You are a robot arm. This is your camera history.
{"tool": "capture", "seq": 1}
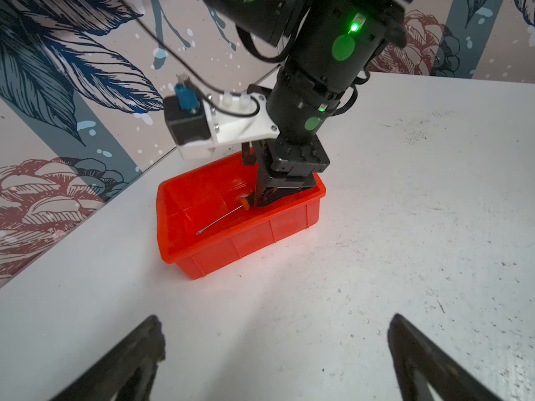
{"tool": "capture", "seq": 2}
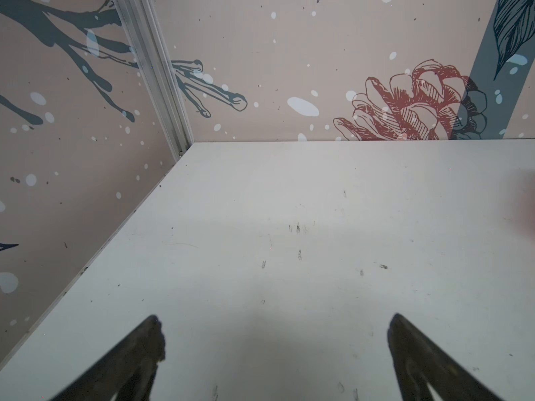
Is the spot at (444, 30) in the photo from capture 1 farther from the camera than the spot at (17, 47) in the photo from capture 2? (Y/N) Y
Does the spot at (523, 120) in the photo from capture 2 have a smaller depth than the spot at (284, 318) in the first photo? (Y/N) N
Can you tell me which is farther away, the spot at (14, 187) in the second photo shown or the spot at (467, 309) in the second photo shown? the spot at (14, 187) in the second photo shown
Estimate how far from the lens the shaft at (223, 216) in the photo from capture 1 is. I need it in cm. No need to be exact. 33 centimeters
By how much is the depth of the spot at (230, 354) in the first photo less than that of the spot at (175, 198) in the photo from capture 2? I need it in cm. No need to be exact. 12 centimeters
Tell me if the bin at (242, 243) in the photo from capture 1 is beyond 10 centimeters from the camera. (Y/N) Y
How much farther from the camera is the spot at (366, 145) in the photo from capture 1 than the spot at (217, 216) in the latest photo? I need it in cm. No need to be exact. 8 centimeters
